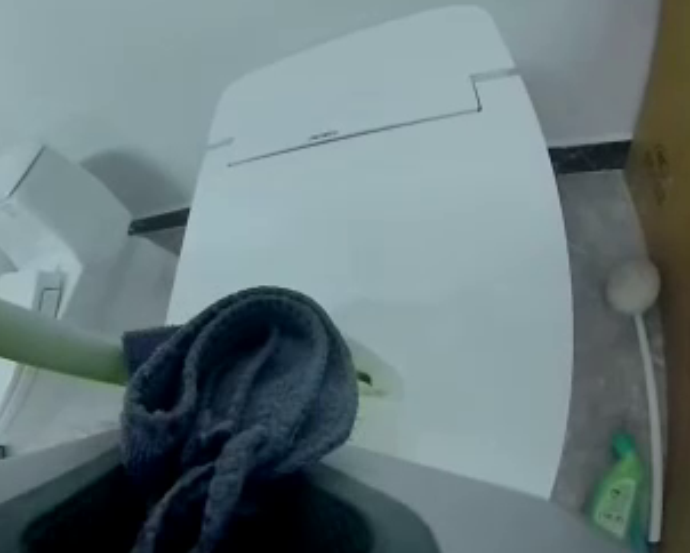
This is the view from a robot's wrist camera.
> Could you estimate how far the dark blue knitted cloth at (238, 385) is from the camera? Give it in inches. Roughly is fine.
3 in or so.
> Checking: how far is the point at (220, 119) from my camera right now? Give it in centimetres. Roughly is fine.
It's roughly 46 cm from the lens.
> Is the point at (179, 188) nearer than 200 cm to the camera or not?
Yes.
